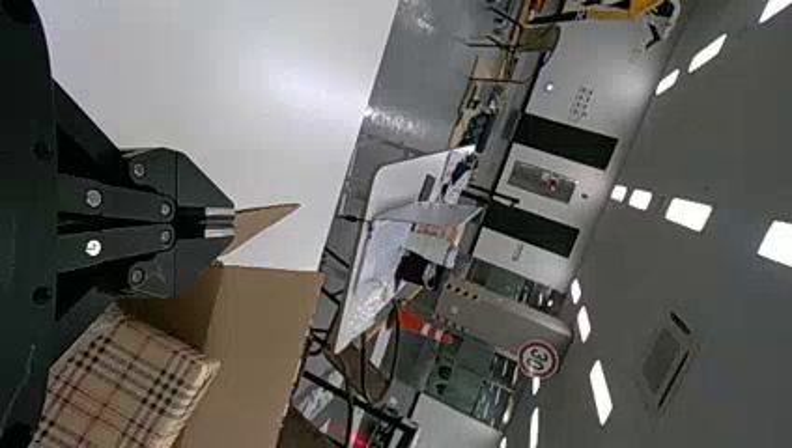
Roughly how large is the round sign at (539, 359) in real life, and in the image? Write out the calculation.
True size ~ 41.3 cm
Opposite edges: (520, 359), (557, 359)
Apparent size = 557 - 520 = 37 px
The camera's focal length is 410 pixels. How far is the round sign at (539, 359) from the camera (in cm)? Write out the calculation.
Depth = focal length * true size / apparent size = 410 * 41.3 / 37 = 457.6 cm
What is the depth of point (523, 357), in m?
4.729
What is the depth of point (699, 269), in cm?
377.4
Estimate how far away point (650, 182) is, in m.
6.512
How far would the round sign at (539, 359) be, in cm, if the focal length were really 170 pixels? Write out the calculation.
Depth = focal length * true size / apparent size = 170 * 41.3 / 37 = 189.8 cm
